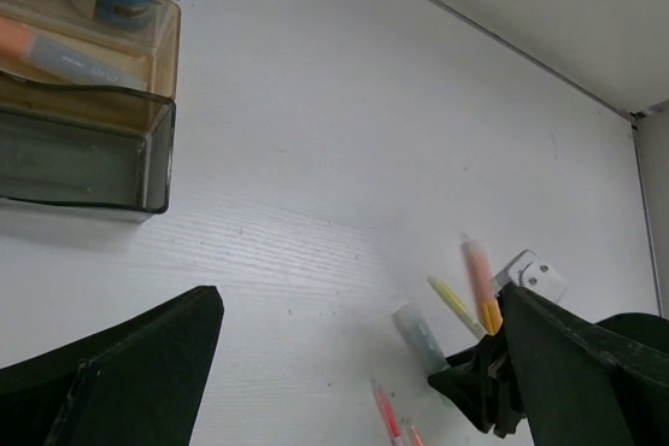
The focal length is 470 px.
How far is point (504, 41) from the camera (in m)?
0.697
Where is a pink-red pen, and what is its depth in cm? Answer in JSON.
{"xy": [382, 400], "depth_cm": 44.1}
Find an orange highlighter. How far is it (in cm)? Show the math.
Position in the image: (12, 41)
Edge pixels: (58, 76), (70, 47)
Apparent size = √((70 - 58)² + (76 - 47)²) = 31 px
Physical size ≈ 2.2 cm
Distance = focal length · physical size / apparent size = 470 · 2.2 / 31 = 33.4 cm
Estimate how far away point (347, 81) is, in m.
0.501
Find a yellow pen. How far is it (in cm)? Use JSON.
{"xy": [446, 294], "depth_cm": 51.5}
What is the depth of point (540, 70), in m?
0.740
